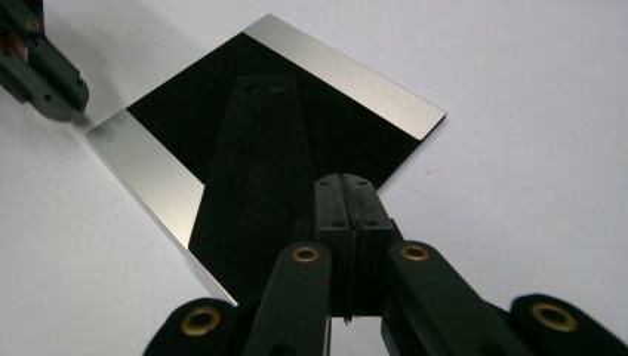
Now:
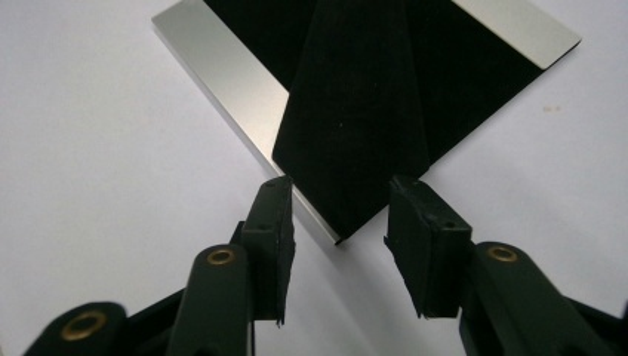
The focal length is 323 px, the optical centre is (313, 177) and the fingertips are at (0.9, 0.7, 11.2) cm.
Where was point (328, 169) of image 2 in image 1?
[240, 252]
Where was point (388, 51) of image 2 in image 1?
[288, 141]
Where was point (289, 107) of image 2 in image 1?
[204, 200]
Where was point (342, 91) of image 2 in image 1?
[249, 179]
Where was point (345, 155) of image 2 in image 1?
[254, 236]
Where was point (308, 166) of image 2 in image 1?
[220, 254]
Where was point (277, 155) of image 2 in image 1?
[194, 245]
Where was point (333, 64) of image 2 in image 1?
[241, 157]
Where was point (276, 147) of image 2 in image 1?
[192, 238]
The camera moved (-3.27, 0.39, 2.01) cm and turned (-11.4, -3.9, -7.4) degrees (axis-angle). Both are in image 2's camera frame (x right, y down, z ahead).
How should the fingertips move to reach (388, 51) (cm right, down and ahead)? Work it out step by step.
In image 1: (288, 141)
Lens distortion: small
Corrected for the turn = (288, 141) rotated by (11.4, 3.9, 7.4) degrees = (319, 72)
Shift in x = 319 − 388 = -69 px
Pixels from centre = 319 − 313 = 6 px
Depth = (focal length × move right − pixels from centre × move ahead) / shift = (323 × (-3.27) − 6 × 2.01) / (-69) = (-1056.21 − 12.06) / (-69) = -1068.27 / (-69) = 15.5 cm
Right of the camera = (x − centre x) × depth / focal length = (388 − 313) × 15.5 / 323 = 3.6 cm
Down from the camera = (y − centre y) × depth / focal length = (51 − 177) × 15.5 / 323 = -6.0 cm
From the fingertips = (right, down, depth) − fingertips = (3.6, -6.0, 15.5) − (0.9, 0.7, 11.2) = (2.7, -6.7, 4.3) cm
Between the fingers? no
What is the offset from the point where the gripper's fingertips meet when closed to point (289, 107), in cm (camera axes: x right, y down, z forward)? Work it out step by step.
In image 1: (204, 200)
Lens distortion: small
Corrected for the turn = (204, 200) rotated by (11.4, 3.9, 7.4) degrees = (229, 123)
Shift in x = 229 − 289 = -60 px
Pixels from centre = 229 − 313 = -84 px
Depth = (focal length × move right − pixels from centre × move ahead) / shift = (323 × (-3.27) − (-84) × 2.01) / (-60) = (-1056.21 − (-168.84)) / (-60) = -887.37 / (-60) = 14.8 cm
Right of the camera = (x − centre x) × depth / focal length = (289 − 313) × 14.8 / 323 = -1.1 cm
Down from the camera = (y − centre y) × depth / focal length = (107 − 177) × 14.8 / 323 = -3.2 cm
From the fingertips = (right, down, depth) − fingertips = (-1.1, -3.2, 14.8) − (0.9, 0.7, 11.2) = (-2.0, -3.9, 3.6) cm
Between the fingers? no
